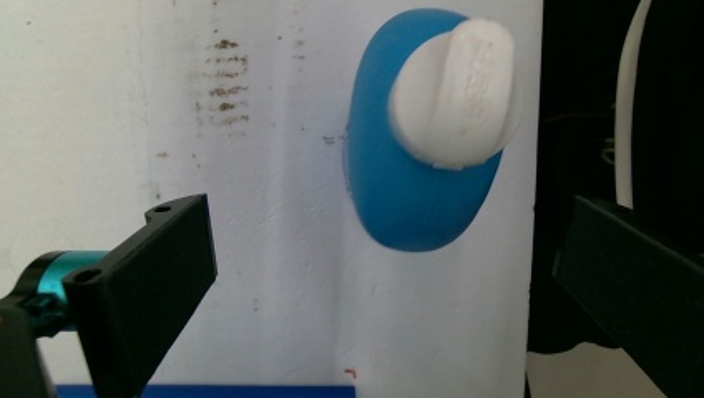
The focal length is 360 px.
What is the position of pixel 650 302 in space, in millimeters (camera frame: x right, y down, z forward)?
(59, 21, 71)

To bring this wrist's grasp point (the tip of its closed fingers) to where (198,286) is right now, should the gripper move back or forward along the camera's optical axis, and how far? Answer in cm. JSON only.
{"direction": "back", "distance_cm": 2.3}

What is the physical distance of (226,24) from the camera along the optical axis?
26.3 centimetres

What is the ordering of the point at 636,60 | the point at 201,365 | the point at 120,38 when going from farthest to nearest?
the point at 636,60
the point at 201,365
the point at 120,38

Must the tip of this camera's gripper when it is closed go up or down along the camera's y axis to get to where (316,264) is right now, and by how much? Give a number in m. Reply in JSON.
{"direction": "down", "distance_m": 0.044}

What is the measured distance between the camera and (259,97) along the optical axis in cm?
26.9

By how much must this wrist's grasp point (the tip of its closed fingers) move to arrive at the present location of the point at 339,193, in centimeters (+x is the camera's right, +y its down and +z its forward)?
(-1.9, -1.2, 16.4)

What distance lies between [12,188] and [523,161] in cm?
39.0

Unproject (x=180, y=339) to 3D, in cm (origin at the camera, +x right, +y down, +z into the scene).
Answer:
(-13.6, 11.1, 28.3)

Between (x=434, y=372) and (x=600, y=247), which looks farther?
(x=434, y=372)

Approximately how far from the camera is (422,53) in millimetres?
88

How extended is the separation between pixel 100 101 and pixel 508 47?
0.292 metres

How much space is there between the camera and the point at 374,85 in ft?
0.357

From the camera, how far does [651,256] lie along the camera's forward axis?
70mm

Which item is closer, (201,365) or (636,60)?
(201,365)

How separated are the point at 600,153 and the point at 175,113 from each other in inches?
16.32

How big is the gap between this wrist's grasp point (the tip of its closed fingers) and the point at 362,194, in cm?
1.3

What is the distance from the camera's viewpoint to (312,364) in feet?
0.947

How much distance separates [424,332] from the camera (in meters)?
0.290

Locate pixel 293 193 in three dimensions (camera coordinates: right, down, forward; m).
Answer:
(-0.045, -0.004, 0.276)

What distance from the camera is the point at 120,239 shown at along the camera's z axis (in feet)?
0.902

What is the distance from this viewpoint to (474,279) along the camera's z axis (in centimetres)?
28.7

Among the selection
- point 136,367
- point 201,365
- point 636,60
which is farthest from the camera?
point 636,60

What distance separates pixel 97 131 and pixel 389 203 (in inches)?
10.19

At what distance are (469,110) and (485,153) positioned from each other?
13 mm

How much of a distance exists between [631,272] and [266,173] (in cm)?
23.7
